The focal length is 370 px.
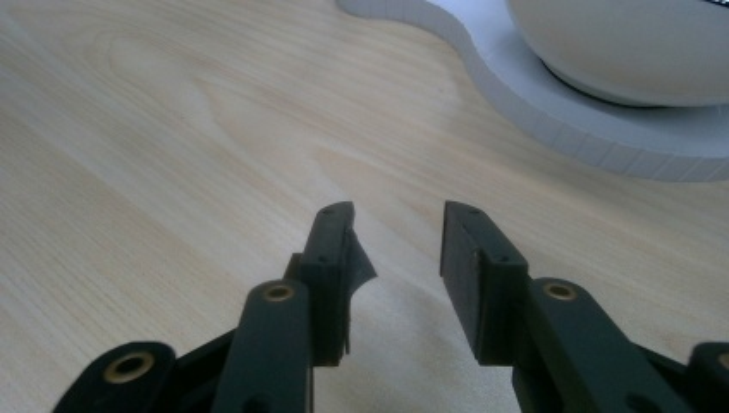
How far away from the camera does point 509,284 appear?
2.87 inches

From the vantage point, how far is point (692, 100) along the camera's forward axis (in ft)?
0.428

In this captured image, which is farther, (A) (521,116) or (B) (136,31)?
(B) (136,31)

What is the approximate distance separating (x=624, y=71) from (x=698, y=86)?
0.074 ft

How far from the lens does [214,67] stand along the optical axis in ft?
0.660

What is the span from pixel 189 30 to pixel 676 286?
0.266 meters

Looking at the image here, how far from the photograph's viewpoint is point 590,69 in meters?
0.137

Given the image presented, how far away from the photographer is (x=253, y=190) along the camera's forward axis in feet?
0.515

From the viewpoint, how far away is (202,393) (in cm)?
6.2

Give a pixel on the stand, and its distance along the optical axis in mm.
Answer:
(549, 110), 156 mm

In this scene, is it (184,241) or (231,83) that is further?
(231,83)

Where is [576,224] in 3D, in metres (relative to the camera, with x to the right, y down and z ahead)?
(0.082, 0.006, 0.142)

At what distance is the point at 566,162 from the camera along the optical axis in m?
0.157

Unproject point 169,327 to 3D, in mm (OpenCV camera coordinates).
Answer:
(-67, 41, 128)

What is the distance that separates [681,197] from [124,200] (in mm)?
227

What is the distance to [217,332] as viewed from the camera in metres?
0.126

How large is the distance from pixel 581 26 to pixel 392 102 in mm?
83

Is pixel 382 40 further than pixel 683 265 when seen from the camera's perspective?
Yes
